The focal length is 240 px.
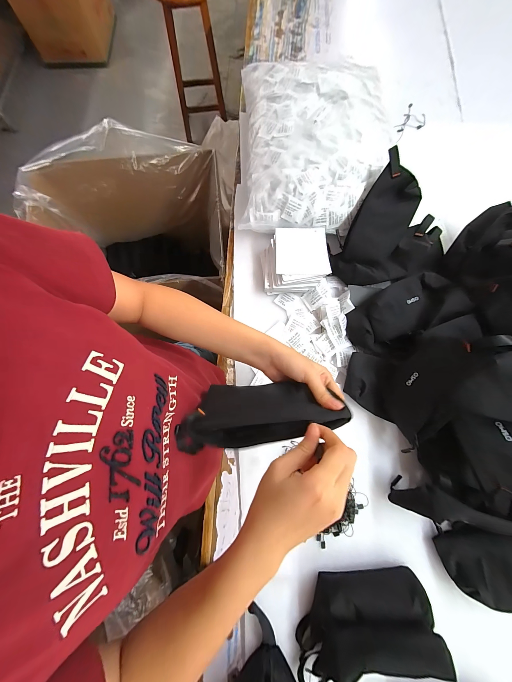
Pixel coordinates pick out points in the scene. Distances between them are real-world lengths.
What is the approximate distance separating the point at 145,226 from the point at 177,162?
0.323m

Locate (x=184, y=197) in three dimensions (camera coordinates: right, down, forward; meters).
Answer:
(-0.270, -0.536, 0.886)

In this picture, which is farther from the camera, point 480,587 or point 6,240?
point 480,587

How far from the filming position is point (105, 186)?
78.4 centimetres

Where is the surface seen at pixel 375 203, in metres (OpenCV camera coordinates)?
(0.235, -0.273, 0.476)

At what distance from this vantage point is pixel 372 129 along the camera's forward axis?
0.503 m

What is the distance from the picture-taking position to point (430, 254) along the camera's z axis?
1.629 ft

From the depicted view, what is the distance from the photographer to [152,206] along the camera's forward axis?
0.904 meters

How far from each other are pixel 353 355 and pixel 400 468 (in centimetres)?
21.9

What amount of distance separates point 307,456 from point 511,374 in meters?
0.273

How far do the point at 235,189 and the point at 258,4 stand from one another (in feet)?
2.606

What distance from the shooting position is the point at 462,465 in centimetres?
38.1

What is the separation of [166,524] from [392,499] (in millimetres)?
374

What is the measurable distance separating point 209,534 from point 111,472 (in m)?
0.315

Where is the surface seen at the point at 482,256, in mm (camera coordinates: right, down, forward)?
(394, -148, 422)

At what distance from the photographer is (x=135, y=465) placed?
0.204 m

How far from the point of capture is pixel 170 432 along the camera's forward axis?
269mm

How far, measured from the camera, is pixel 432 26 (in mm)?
706

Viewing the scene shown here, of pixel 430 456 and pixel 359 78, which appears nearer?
pixel 430 456

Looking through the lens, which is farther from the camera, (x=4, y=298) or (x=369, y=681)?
(x=369, y=681)

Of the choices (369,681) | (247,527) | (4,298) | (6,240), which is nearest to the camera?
(4,298)

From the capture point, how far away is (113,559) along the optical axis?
0.588ft

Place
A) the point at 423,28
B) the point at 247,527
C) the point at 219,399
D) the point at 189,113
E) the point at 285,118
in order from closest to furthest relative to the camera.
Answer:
the point at 247,527 < the point at 219,399 < the point at 285,118 < the point at 423,28 < the point at 189,113
